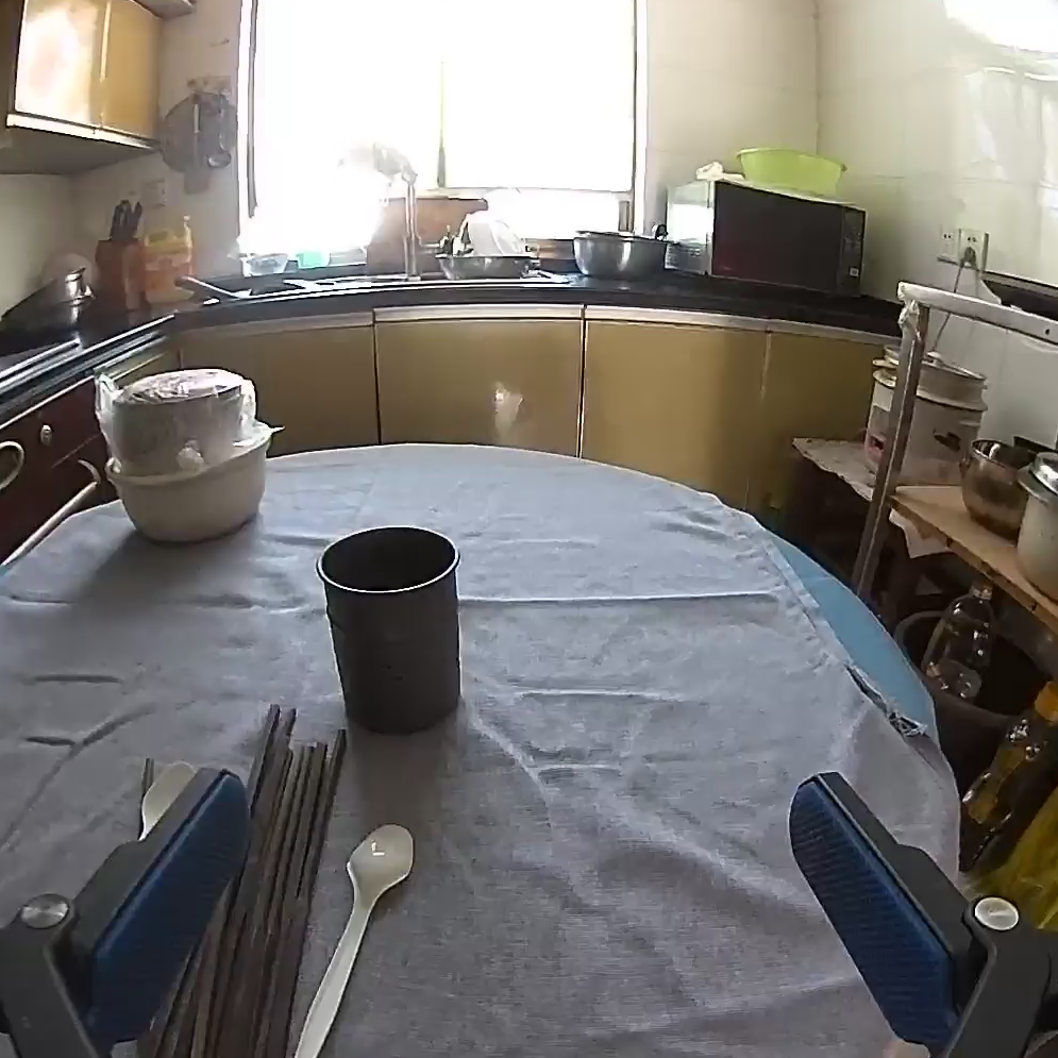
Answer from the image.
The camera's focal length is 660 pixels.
**If the photo were flipped vertically, which side would the white bowl at (192, 506) be on, left or right?
A. left
B. right**
A

**I want a half-size crop that includes the white bowl at (192, 506). Which half do I discard, right or left?
A. left
B. right**
B

